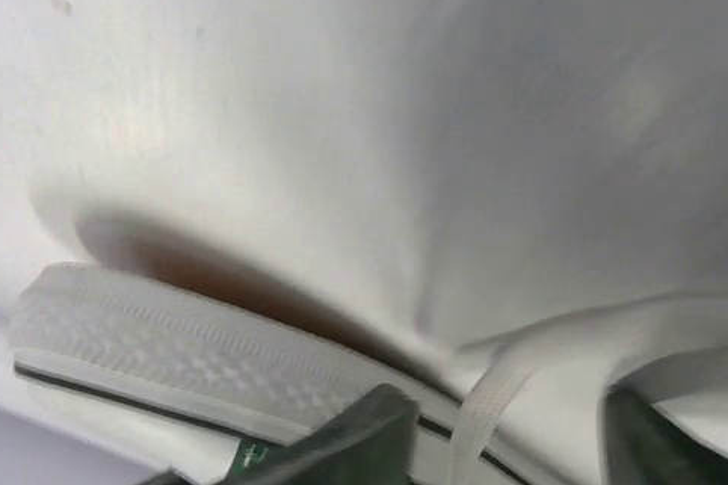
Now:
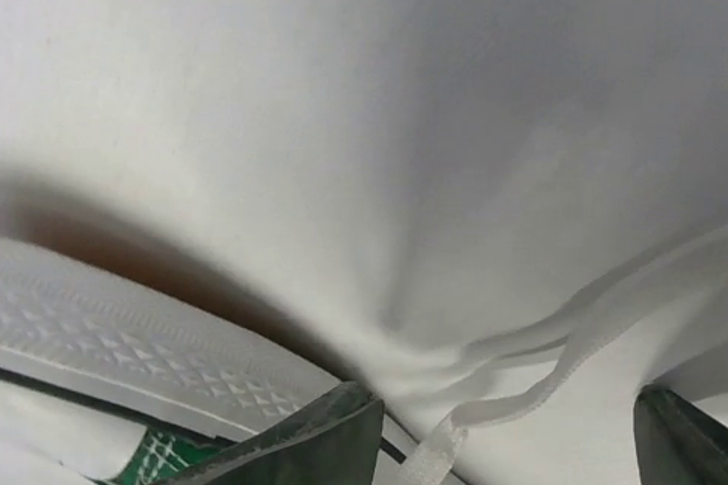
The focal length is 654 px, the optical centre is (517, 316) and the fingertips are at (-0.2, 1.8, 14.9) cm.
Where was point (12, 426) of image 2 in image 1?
[132, 438]
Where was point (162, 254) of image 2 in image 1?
[242, 274]
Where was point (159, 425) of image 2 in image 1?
[250, 439]
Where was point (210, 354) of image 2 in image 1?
[292, 368]
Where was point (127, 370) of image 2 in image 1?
[217, 388]
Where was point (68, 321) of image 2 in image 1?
[162, 343]
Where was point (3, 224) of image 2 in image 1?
[114, 252]
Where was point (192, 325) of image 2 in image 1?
[275, 342]
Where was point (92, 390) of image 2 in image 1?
[189, 408]
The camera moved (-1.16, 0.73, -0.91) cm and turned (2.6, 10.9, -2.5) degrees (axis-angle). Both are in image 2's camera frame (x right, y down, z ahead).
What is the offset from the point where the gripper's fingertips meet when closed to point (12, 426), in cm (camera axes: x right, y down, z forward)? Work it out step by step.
Match in image 1: (132, 438)
Lens distortion: small
Without the rotation = (132, 438) rotated by (-2.6, -10.9, 2.5) degrees = (-71, 467)
Shift in x = -71 − 12 = -83 px
Pixels from centre = -71 − 517 = -588 px
Depth = (focal length × move right − pixels from centre × move ahead) / shift = (654 × (-1.16) − (-588) × (-0.91)) / (-83) = (-758.64 − 535.08) / (-83) = -1293.72 / (-83) = 15.6 cm
Right of the camera ≈ -12.2 cm
Down from the camera ≈ 2.7 cm
Offset = (right, down, depth) − fingertips = (-12.2, 2.7, 15.6) − (-0.2, 1.8, 14.9) = (-12.0, 0.9, 0.7) cm
Between the fingers? no
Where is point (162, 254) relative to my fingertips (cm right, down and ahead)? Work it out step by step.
Match in image 1: (242, 274)
Lens distortion: small
Without the rotation = (242, 274) rotated by (-2.6, -10.9, 2.5) degrees = (83, 285)
Shift in x = 83 − 162 = -79 px
Pixels from centre = 83 − 517 = -434 px
Depth = (focal length × move right − pixels from centre × move ahead) / shift = (654 × (-1.16) − (-434) × (-0.91)) / (-79) = (-758.64 − 394.94) / (-79) = -1153.58 / (-79) = 14.6 cm
Right of the camera = (x − centre x) × depth / focal length = (162 − 517) × 14.6 / 654 = -7.9 cm
Down from the camera = (y − centre y) × depth / focal length = (254 − 316) × 14.6 / 654 = -1.4 cm
Offset = (right, down, depth) − fingertips = (-7.9, -1.4, 14.6) − (-0.2, 1.8, 14.9) = (-7.7, -3.2, -0.3) cm
Between the fingers? no
